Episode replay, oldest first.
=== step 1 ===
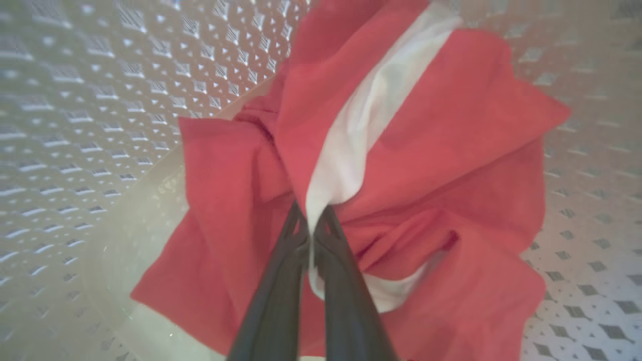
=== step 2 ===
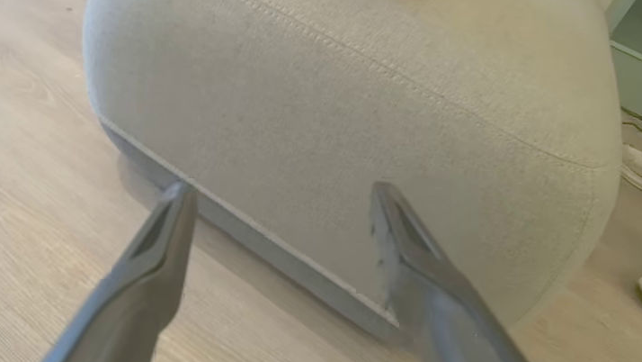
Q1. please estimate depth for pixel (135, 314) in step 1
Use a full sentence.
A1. The photo places pixel (135, 314) in step 1 at a depth of 15.7 centimeters.

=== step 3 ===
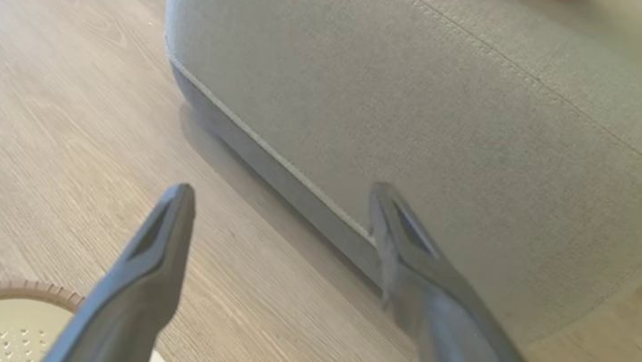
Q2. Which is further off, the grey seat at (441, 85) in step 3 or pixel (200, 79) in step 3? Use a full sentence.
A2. Of the grey seat at (441, 85) in step 3 and pixel (200, 79) in step 3, the one with the larger depth is pixel (200, 79) in step 3.

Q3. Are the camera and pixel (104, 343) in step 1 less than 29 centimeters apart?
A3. Yes

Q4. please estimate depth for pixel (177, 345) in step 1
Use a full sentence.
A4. Looking through the camera, pixel (177, 345) in step 1 is about 16.4 centimeters away.

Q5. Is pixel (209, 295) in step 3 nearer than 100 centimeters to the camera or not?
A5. Yes

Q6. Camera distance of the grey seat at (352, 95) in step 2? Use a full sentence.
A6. Measured from the camera, the grey seat at (352, 95) in step 2 is 36.8 centimeters away.

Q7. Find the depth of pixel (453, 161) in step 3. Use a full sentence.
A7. Pixel (453, 161) in step 3 has a depth from the camera of 38.3 centimeters.

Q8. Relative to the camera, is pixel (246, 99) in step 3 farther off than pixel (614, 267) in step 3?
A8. Yes

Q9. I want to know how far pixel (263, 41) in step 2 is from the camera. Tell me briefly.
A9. The depth of pixel (263, 41) in step 2 is 38.5 centimeters.

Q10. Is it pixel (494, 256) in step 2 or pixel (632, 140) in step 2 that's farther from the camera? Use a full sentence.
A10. Of pixel (494, 256) in step 2 and pixel (632, 140) in step 2, the more remote from the camera is pixel (632, 140) in step 2.

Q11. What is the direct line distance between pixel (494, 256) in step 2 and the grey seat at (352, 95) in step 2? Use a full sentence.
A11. distance from pixel (494, 256) in step 2 to the grey seat at (352, 95) in step 2 is roughly 17.8 centimeters

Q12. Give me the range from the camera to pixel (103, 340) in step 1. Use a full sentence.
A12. The estimated depth of pixel (103, 340) in step 1 from the camera is 14.6 centimeters.

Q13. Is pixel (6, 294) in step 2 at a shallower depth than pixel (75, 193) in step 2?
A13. Yes

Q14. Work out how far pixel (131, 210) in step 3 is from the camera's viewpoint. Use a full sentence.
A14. Looking through the camera, pixel (131, 210) in step 3 is about 52.5 centimeters away.

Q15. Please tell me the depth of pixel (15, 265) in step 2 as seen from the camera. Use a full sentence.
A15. Looking through the camera, pixel (15, 265) in step 2 is about 49.4 centimeters away.

